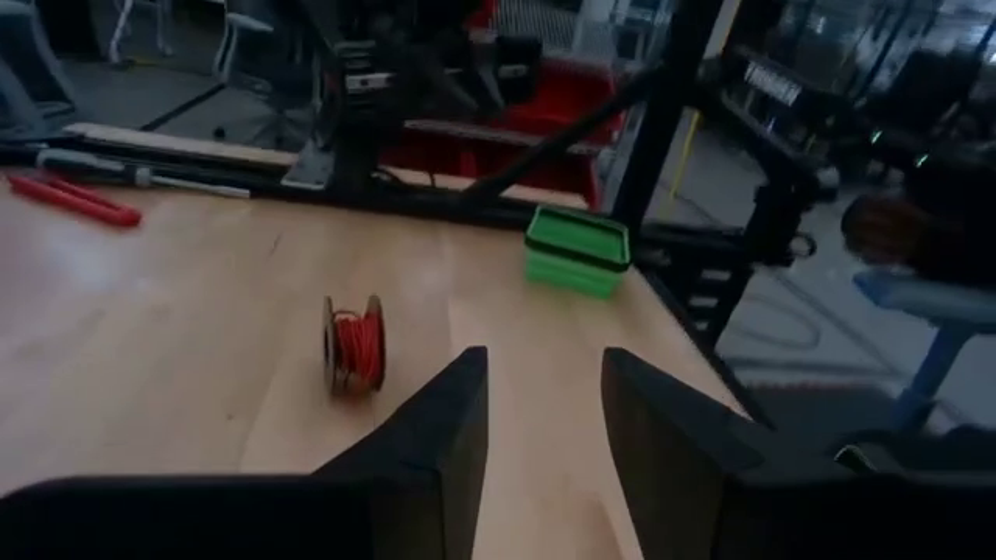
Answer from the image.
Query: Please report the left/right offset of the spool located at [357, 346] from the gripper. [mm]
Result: left by 104 millimetres
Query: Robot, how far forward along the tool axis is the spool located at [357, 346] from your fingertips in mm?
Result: roughly 197 millimetres
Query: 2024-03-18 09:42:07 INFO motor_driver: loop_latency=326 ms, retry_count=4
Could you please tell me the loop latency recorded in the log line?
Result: 326 ms
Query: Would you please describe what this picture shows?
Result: A dark gripper reaches over a wooden table holding a spool of red wire, a green container and a few tools, with black frames, chairs and red bins in a dim workshop behind it.
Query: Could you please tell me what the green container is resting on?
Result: The wooden tabletop
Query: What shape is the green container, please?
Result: It is roughly rectangular, like a small box.
